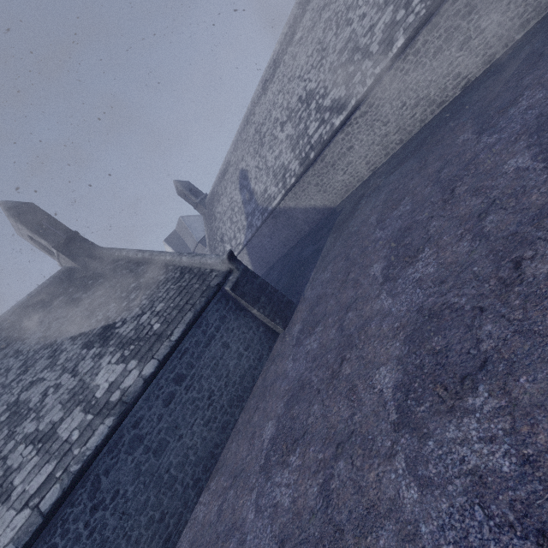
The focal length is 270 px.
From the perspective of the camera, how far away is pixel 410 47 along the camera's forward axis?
10406 mm

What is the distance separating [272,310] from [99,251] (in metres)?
9.30

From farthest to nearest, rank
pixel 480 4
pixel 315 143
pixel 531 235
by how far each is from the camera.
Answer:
pixel 315 143
pixel 480 4
pixel 531 235

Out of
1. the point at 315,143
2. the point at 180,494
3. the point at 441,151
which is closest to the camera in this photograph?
the point at 180,494

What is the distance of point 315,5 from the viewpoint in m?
14.8

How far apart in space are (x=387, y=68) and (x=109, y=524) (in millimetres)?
16751

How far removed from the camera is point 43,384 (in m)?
8.10

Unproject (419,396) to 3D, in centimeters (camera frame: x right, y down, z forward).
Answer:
(194, 164, 366)

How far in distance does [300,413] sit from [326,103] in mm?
14313

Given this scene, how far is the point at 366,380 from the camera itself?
468 centimetres

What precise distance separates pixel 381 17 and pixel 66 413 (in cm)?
1754

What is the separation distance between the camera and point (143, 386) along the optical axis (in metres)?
7.23

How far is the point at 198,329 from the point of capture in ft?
28.5

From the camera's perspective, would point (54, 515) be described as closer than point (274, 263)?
Yes

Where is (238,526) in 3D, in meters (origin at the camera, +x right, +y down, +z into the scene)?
(-0.65, 4.62, 5.02)

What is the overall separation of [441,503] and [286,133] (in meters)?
18.0

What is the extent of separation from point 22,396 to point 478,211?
1243cm

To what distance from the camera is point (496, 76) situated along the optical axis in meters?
8.66

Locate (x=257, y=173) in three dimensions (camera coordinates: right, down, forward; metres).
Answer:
(-1.23, -7.44, 20.27)

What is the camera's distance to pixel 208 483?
280 inches

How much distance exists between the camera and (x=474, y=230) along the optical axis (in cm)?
486

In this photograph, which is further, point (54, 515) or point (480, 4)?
point (480, 4)

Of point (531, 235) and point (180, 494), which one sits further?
point (180, 494)
